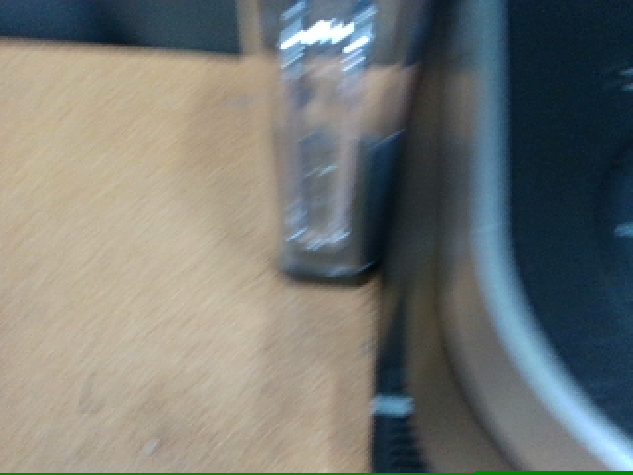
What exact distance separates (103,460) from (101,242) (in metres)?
0.161

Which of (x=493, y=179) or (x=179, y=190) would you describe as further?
(x=179, y=190)

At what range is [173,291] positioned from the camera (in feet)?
1.481

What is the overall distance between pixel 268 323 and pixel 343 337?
56mm

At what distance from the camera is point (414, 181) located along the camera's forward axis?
251mm

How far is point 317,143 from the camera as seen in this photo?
0.230 meters

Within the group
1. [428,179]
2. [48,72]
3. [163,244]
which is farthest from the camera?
[48,72]

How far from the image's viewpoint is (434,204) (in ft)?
0.629

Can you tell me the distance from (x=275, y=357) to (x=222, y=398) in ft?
0.149

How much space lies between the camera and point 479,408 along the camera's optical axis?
14.1cm

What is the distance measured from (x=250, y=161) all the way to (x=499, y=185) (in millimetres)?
388

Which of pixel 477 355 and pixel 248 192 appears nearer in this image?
pixel 477 355

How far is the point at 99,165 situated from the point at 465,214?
0.427 m

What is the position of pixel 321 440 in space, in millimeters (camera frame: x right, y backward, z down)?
(-3, -403, 135)

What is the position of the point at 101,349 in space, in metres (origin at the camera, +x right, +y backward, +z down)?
(-0.159, -0.431, 0.080)

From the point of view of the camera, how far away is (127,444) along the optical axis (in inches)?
15.81

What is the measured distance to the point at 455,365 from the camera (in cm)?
14.9

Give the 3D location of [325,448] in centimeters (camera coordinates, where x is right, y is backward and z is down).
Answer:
(-0.1, -40.1, 13.9)

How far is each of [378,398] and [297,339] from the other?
0.078 meters

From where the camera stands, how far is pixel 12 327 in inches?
17.28

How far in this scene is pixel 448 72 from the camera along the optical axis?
7.35 inches

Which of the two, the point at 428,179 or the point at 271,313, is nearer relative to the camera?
the point at 428,179

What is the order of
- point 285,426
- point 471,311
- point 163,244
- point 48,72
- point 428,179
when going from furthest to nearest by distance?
point 48,72 > point 163,244 > point 285,426 > point 428,179 > point 471,311
